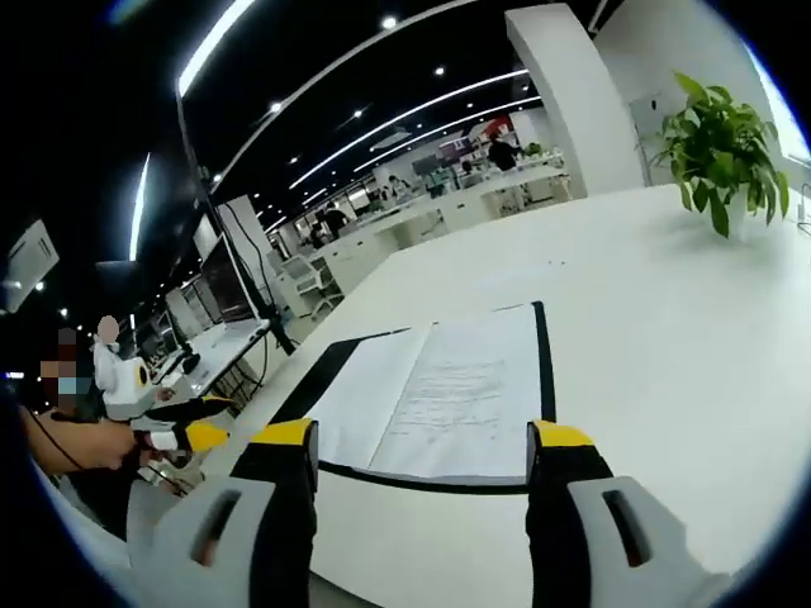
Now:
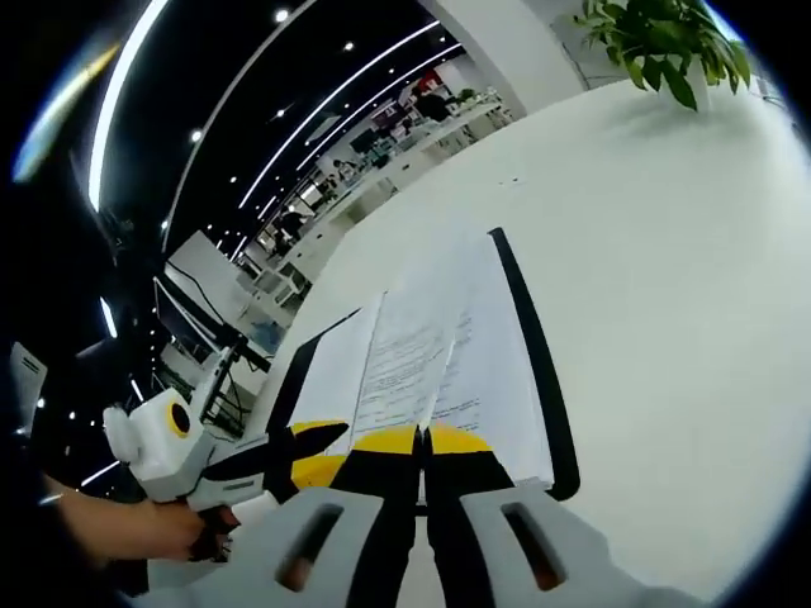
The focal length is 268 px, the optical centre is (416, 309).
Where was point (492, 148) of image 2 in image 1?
[545, 223]
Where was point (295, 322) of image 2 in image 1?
[329, 319]
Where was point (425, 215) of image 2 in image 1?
[477, 267]
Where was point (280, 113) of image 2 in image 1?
[357, 113]
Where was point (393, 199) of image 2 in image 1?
[443, 238]
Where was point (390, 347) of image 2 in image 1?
[434, 369]
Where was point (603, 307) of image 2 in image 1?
[598, 381]
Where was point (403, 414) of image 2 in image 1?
[443, 420]
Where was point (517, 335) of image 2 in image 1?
[536, 385]
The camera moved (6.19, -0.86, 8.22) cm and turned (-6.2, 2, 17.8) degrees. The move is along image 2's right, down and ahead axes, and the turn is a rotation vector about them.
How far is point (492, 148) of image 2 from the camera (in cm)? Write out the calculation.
Match in image 1: (545, 223)
Lens distortion: too large to triangulate
Depth by eye ≈ 65.2 cm
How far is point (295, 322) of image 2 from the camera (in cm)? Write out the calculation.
Match in image 1: (329, 319)
Lens distortion: too large to triangulate
Depth by eye ≈ 72.6 cm
